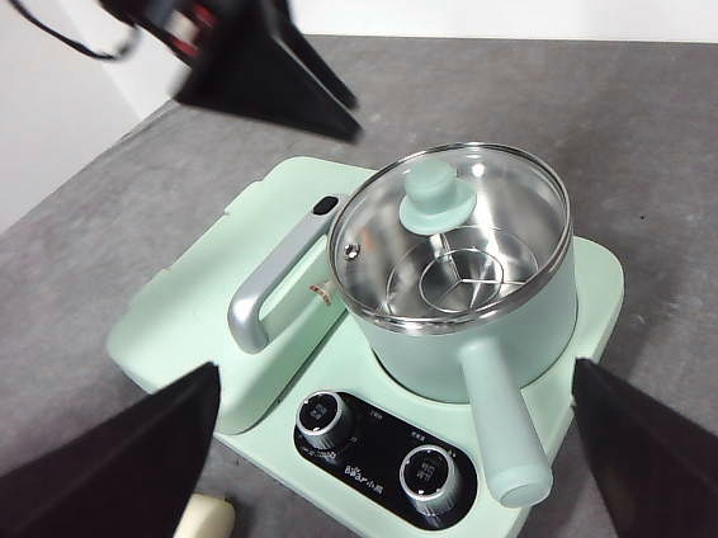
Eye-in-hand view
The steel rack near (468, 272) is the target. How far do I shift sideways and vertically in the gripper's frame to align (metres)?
Shift 0.048 m right and 0.084 m down.
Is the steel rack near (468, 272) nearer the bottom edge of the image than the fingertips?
No.
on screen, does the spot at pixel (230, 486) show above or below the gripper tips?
The spot at pixel (230, 486) appears below the gripper tips in the photo.
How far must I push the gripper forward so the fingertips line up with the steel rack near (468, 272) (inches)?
9.5 in more.
